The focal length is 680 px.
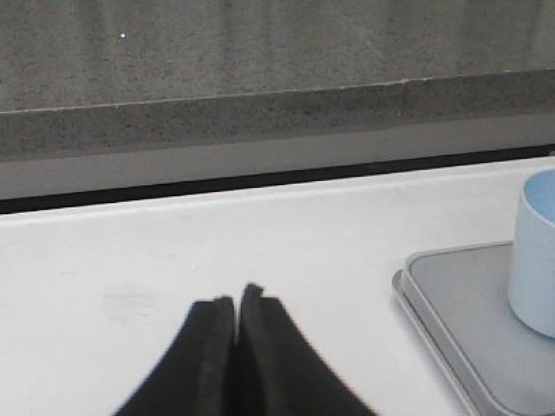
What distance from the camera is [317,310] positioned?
1.606 feet

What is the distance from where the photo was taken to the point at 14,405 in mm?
410

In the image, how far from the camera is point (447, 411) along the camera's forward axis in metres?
0.422

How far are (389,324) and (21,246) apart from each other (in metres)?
0.291

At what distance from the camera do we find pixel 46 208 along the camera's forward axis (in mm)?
588

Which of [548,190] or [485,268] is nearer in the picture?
[548,190]

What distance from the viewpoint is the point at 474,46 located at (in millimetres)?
657

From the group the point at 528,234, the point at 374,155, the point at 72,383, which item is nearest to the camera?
the point at 528,234

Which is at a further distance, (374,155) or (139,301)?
(374,155)

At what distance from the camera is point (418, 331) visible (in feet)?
1.500

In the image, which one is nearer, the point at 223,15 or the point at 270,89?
the point at 270,89

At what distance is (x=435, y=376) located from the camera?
0.444 m

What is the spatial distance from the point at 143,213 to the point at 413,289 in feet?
0.789

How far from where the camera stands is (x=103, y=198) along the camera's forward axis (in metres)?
0.596

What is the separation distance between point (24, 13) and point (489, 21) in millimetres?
488

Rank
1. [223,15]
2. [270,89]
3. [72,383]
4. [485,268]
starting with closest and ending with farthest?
[72,383] → [485,268] → [270,89] → [223,15]

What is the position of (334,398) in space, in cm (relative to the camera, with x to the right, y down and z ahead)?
(0.7, 2.3, 8.5)

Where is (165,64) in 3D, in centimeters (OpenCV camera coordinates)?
(-10.1, -13.0, 60.3)

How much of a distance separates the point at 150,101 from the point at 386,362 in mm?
271

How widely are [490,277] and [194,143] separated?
263 millimetres

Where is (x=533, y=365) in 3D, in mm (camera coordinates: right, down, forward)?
(147, 91, 407)

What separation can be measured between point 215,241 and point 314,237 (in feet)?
0.269

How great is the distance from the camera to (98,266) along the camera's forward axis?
1.705ft
